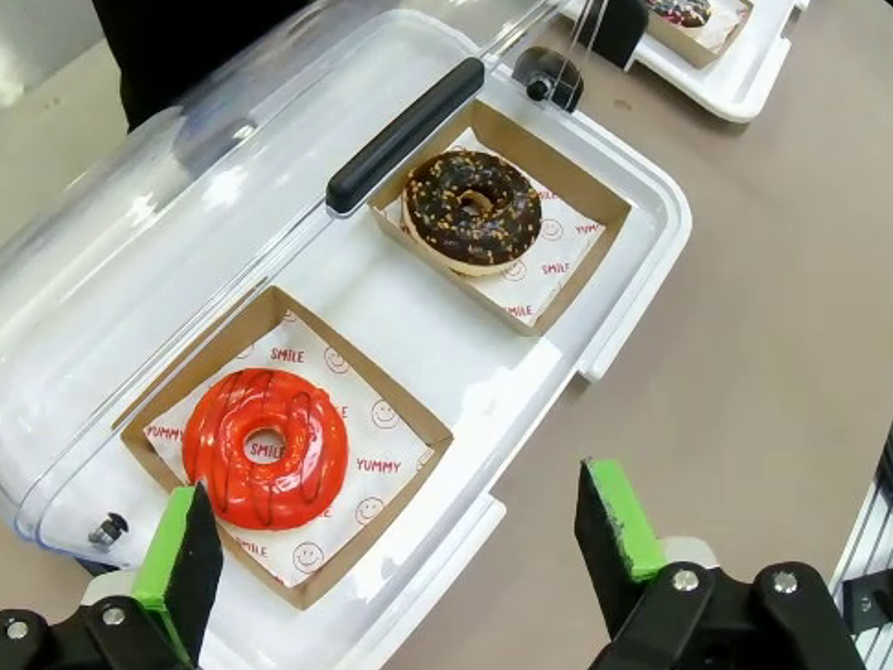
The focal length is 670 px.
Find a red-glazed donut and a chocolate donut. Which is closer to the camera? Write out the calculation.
Red-glazed donut: pixel (284, 494), depth: about 34.3 cm
Chocolate donut: pixel (468, 205), depth: about 45.2 cm
Compare the depths: 34.3 < 45.2
Answer: red-glazed donut
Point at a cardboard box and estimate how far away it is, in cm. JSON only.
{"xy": [498, 131], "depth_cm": 48.3}
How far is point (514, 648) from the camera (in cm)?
35.2
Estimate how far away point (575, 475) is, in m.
0.400
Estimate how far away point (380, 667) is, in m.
0.320
